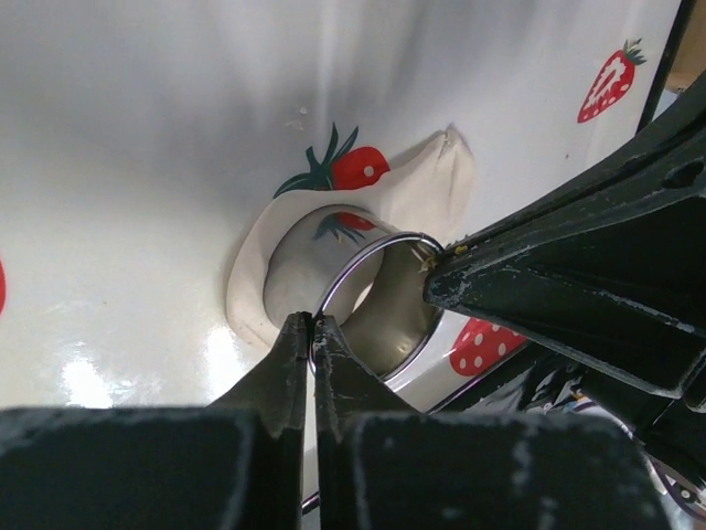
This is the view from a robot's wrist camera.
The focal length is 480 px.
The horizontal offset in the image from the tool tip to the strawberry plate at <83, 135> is 5.5 centimetres to the left.
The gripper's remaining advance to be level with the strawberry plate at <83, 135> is 1.6 centimetres.
